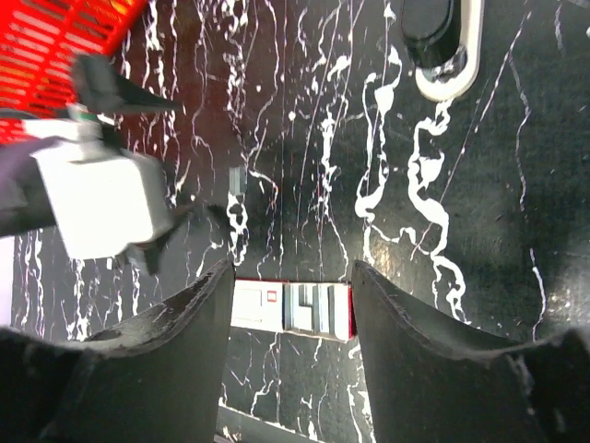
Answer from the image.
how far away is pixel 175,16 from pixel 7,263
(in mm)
Close to 550 mm.
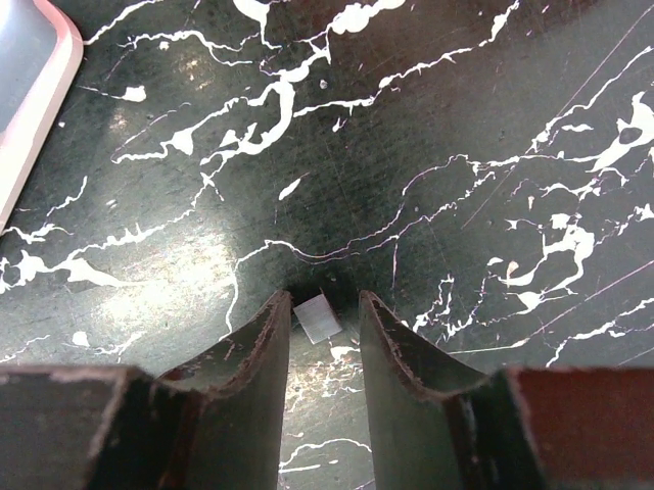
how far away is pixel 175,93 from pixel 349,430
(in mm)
Close to 147 mm.
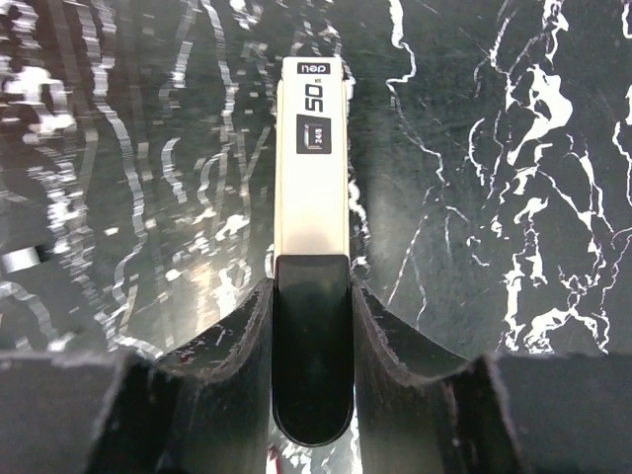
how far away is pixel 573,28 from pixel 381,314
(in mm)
Close to 232 mm.
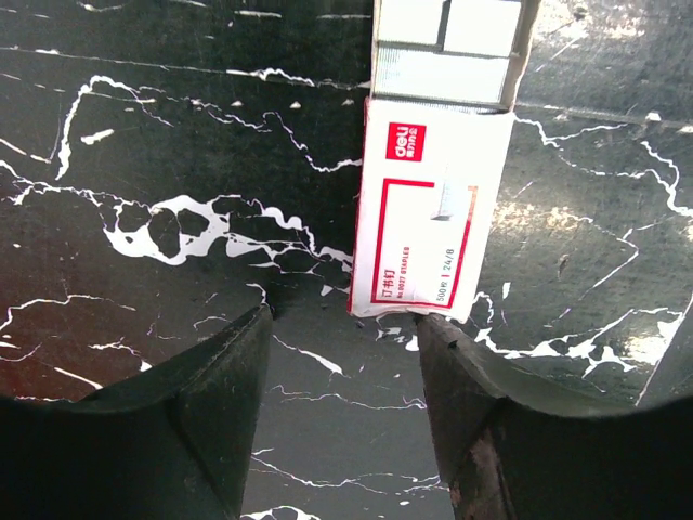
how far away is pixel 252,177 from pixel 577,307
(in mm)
Close to 119 mm.
